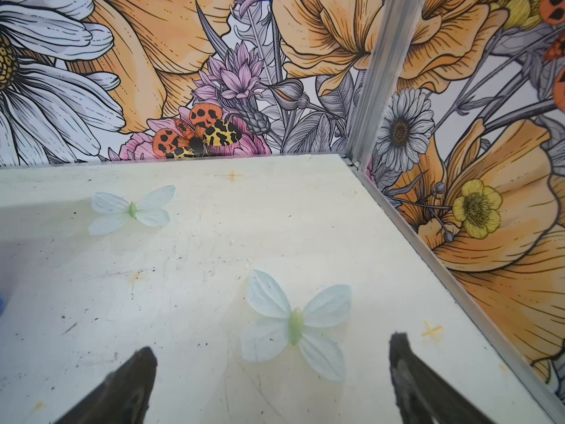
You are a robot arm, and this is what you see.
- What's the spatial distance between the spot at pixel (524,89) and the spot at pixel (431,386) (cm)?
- 30.6 cm
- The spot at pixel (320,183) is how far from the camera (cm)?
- About 38.0 cm.
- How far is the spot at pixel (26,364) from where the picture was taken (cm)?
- The spot at pixel (26,364) sits about 16.4 cm away.
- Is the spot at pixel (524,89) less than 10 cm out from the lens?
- No
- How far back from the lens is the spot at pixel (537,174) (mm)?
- Depth: 240 mm.
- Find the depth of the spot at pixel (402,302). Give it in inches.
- Maybe 9.4 in.
